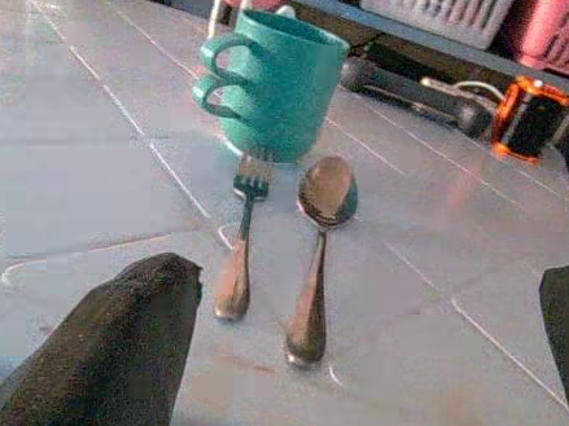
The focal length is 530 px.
Input: How wide is the mug, for grasping purposes? Answer in a sentence.
Output: The breadth of the mug is about 9.0 cm.
Input: depth of the mug
Answer in a sentence.
Output: Measured from the camera, the mug is 34.3 cm away.
Input: Based on this photo, what's the distance between the spoon @ 325,200 and the mug @ 280,78? Answer in a sentence.
Output: The spoon @ 325,200 and the mug @ 280,78 are 8.6 cm apart.
